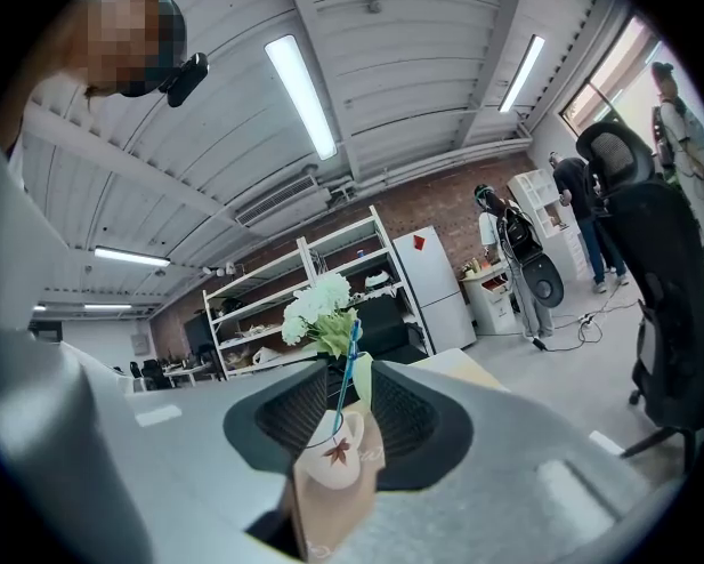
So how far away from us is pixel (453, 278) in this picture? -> 172.0 cm
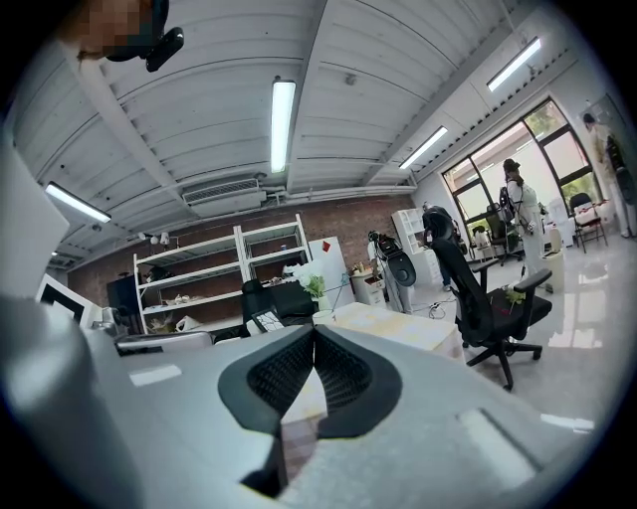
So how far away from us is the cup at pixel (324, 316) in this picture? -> 45.8 cm
